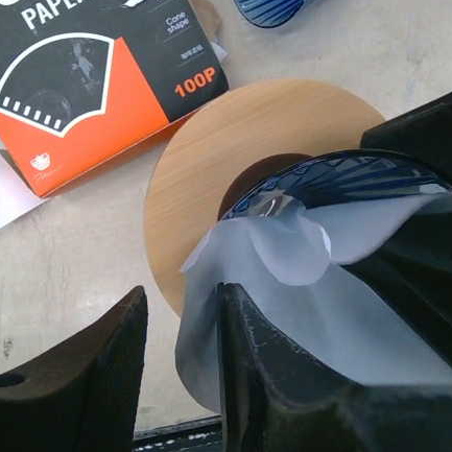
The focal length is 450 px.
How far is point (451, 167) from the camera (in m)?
0.170
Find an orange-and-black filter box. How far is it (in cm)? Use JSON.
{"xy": [71, 40], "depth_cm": 24.8}
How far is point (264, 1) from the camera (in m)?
0.293
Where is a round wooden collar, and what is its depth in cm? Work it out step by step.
Pixel: (284, 116)
Edge pixels: (147, 252), (326, 83)
Apparent span = sqrt((326 - 147)**2 + (252 - 83)**2) = 246 px
Actual span ~ 10.1 cm
Distance from the camera = focal length * actual span / apparent span = 450 * 10.1 / 246 = 18.5 cm
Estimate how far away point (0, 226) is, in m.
0.287
